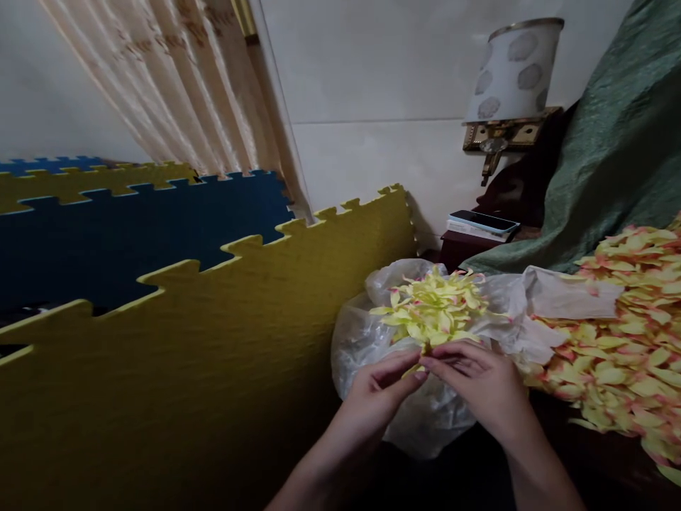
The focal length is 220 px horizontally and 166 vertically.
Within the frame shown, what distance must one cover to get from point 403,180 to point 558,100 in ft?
1.272

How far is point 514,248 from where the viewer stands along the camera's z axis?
41.1 centimetres

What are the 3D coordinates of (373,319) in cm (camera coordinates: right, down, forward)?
(6.1, 15.3, 39.7)

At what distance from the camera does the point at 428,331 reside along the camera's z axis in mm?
336

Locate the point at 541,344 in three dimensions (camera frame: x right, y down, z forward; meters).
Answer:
(0.300, 0.178, 0.278)

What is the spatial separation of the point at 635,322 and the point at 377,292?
0.386 meters

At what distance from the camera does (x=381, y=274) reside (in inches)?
17.83

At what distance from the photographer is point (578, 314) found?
0.870 feet

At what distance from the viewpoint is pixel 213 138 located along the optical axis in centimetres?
99.2

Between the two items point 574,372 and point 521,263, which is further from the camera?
point 521,263

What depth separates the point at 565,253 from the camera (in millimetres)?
366

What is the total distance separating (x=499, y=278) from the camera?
407 mm

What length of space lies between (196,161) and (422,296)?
1408 mm

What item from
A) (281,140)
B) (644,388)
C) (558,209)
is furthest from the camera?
(281,140)

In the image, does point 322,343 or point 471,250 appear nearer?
point 322,343

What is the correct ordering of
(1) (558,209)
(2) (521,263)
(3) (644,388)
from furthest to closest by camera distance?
(2) (521,263) → (1) (558,209) → (3) (644,388)

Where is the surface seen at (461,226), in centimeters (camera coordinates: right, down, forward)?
(30.5, -9.8, 51.4)

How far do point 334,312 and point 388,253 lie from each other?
0.262 m

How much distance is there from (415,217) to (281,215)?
568 millimetres

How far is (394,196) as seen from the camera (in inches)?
24.02

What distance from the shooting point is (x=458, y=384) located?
19.6cm

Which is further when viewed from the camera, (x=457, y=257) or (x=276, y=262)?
(x=457, y=257)

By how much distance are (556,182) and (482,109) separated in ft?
0.671
